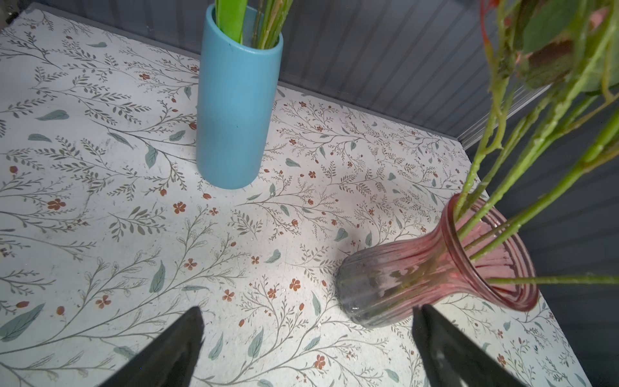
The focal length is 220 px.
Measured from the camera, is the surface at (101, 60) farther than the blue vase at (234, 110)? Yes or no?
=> Yes
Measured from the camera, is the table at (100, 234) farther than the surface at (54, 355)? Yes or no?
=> Yes
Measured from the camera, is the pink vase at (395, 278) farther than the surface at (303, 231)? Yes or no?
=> No
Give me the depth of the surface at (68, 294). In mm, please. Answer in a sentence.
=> The estimated depth of the surface at (68, 294) from the camera is 228 millimetres.
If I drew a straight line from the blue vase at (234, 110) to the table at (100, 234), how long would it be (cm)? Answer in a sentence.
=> The 3D distance between the blue vase at (234, 110) and the table at (100, 234) comes to 21.8 centimetres.
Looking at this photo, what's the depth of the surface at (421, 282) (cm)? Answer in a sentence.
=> Along the camera's viewing axis, the surface at (421, 282) is 22.0 centimetres out.
